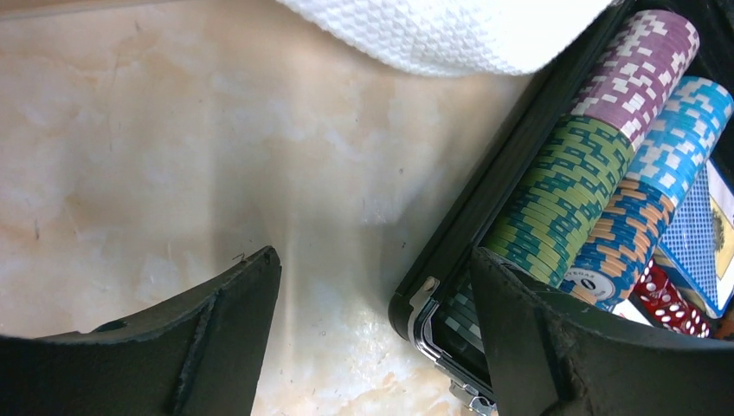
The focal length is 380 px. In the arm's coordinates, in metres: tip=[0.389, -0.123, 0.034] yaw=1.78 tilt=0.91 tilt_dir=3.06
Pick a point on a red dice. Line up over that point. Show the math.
Red dice: pixel (676, 314)
Going straight down, the gripper lands at: (356, 250)
Gap right in the image ~ 0.187 m
Gap up in the image ~ -0.041 m
Image right, in the arm's axes = (cos(yaw), sin(yaw)) = (cos(1.78), sin(1.78)) = (-0.208, 0.978)
Image up, in the arm's axes = (-sin(yaw), cos(yaw)) = (-0.978, -0.208)
Move = gap right * image right + gap up * image up = 0.187 * (-0.208, 0.978) + (-0.041) * (-0.978, -0.208) = (0.001, 0.191) m
Target = tip + move = (0.389, -0.123) + (0.001, 0.191) = (0.390, 0.068) m
Distance to move = sqrt(0.001**2 + 0.191**2) = 0.191 m
Lined up already (within 0.02 m)? 0.191 >= 0.02, so no
